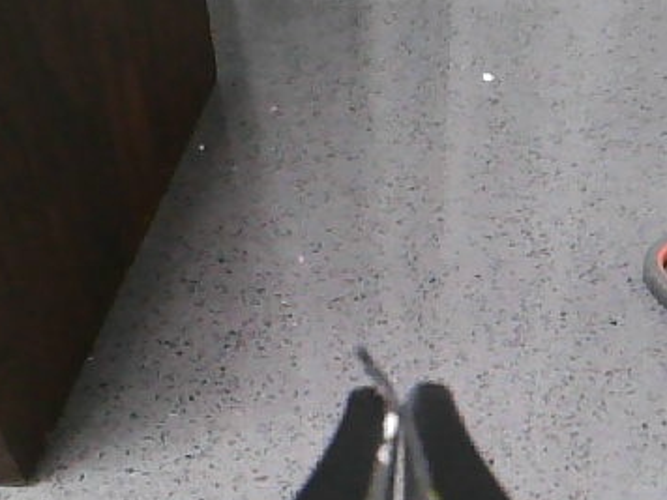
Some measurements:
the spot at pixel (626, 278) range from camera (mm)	386
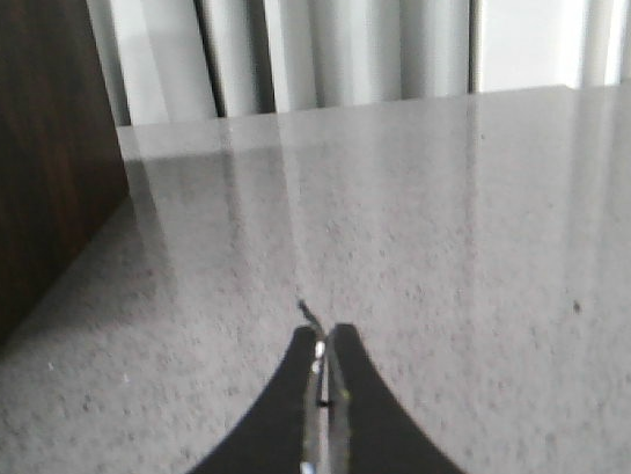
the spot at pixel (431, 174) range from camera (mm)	477
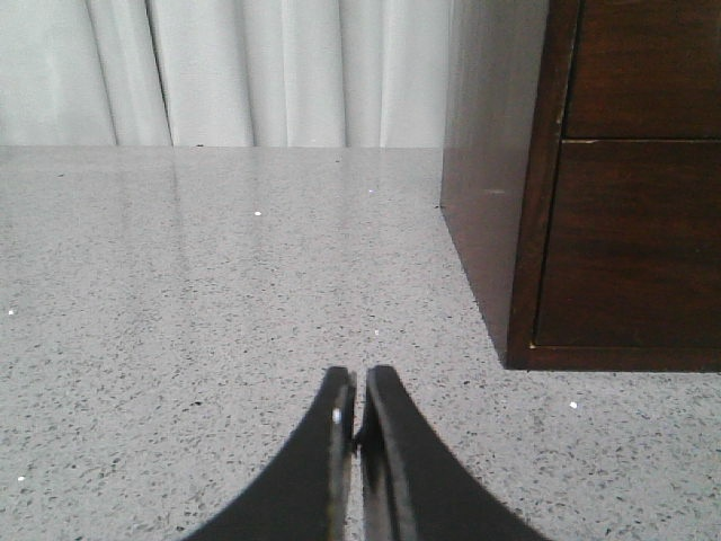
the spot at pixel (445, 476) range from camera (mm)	75
